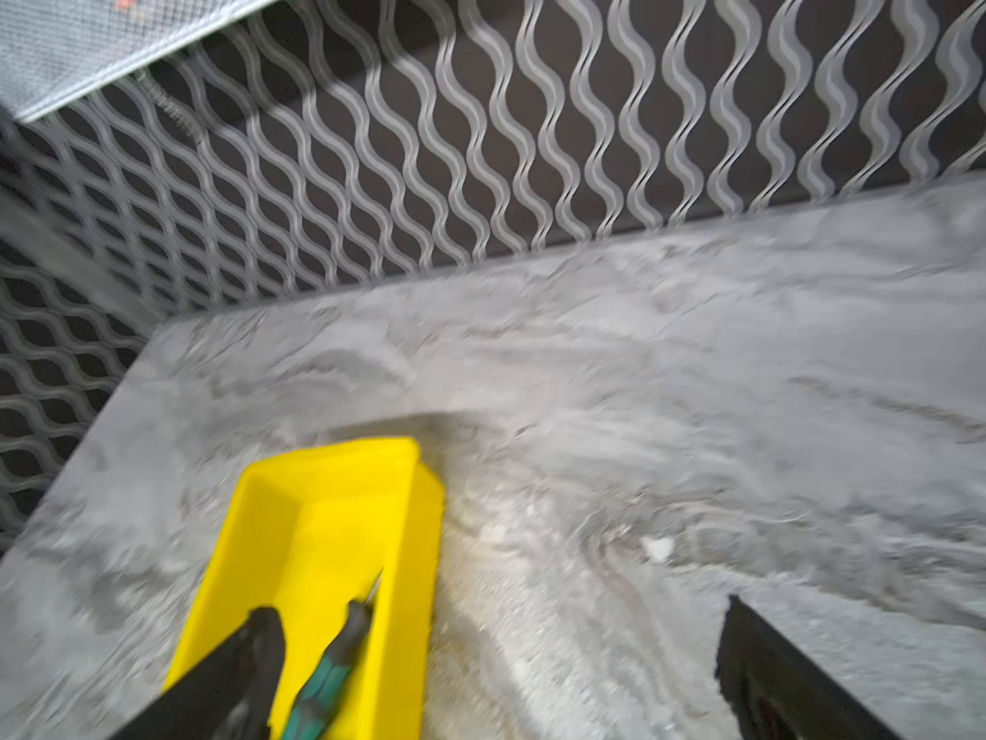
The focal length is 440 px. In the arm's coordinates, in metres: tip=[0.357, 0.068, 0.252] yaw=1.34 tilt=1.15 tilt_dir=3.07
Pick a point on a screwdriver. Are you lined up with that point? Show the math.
Screwdriver: at (314, 709)
Going straight down, the gripper lands at: (627, 701)
Offset right in the picture ≈ -0.217 m
Offset up in the picture ≈ -0.001 m
Picture right, in the arm's axes = (cos(yaw), sin(yaw)) = (cos(1.34), sin(1.34)) = (0.229, 0.973)
Picture up, in the arm's axes = (-sin(yaw), cos(yaw)) = (-0.973, 0.229)
Move = offset right × picture right + offset up × picture up = -0.217 × (0.229, 0.973) + (-0.001) × (-0.973, 0.229) = (-0.049, -0.211) m
New position = tip + move = (0.357, 0.068) + (-0.049, -0.211) = (0.308, -0.143) m
Length of the move = √((-0.049)² + (-0.211)²) = 0.217 m
Lined up (within 0.02 m)? 0.217 ≥ 0.02, so no
